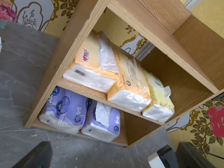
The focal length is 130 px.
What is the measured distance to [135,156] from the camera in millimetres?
478

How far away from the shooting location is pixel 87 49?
0.241 m

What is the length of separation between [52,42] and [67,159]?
1.345ft

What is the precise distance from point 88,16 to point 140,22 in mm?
66

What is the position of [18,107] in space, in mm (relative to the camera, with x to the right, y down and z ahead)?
(-227, 52, 328)

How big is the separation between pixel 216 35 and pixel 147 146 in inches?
16.91

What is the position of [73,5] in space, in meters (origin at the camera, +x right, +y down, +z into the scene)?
(-0.159, -0.305, 0.532)

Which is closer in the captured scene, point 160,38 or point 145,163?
point 160,38

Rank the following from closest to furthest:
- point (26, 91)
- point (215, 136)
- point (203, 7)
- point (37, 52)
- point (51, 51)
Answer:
point (26, 91) < point (37, 52) < point (51, 51) < point (215, 136) < point (203, 7)

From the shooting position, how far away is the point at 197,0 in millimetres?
708

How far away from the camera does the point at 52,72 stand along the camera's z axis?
0.793ft

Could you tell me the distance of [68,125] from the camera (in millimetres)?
317

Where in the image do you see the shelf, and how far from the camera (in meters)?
(81, 26), 0.175 meters

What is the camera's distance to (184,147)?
0.297 feet

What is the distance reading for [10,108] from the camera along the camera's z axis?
12.48 inches

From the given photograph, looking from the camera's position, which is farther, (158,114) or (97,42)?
(158,114)

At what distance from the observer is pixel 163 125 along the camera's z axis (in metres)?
0.383

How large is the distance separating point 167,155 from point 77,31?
222 millimetres
